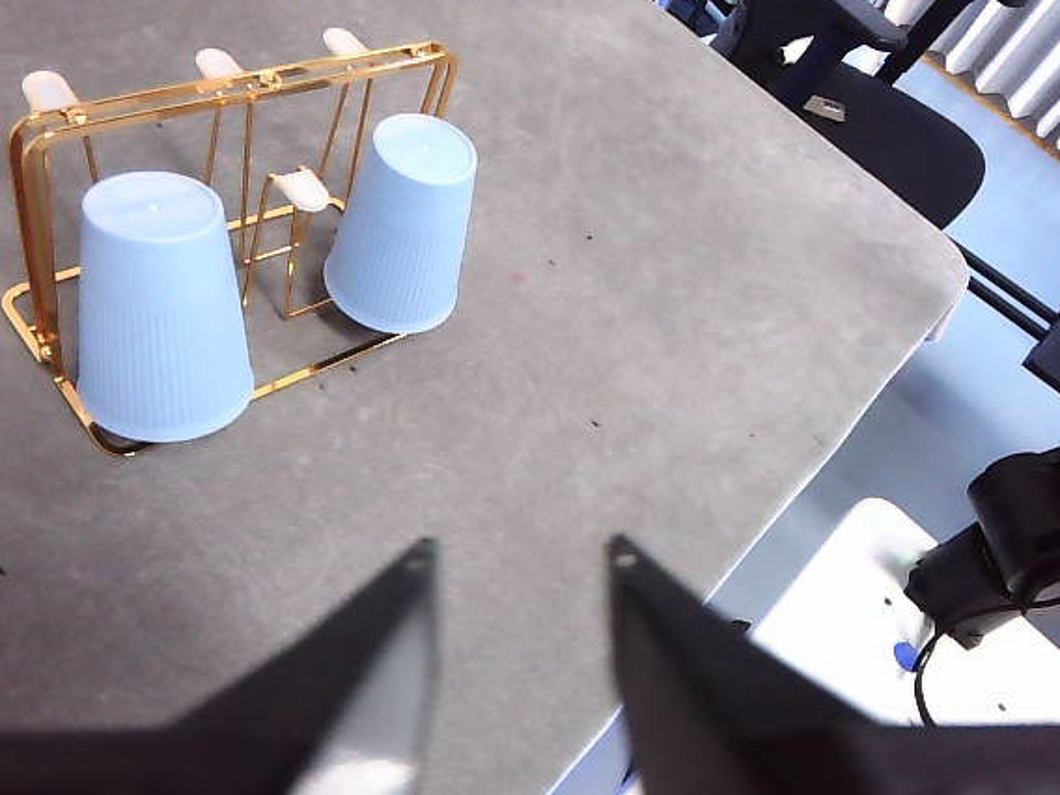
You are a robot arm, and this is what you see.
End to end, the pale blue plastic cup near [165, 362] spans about 12.7 centimetres.
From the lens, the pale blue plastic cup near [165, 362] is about 38.9 centimetres away.
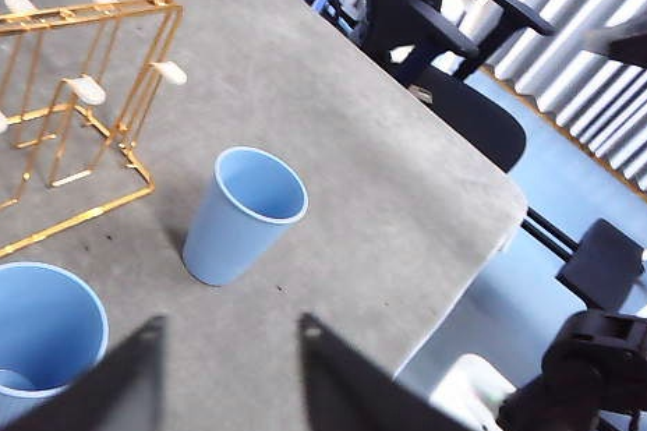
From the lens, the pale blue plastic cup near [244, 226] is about 49.3 centimetres away.
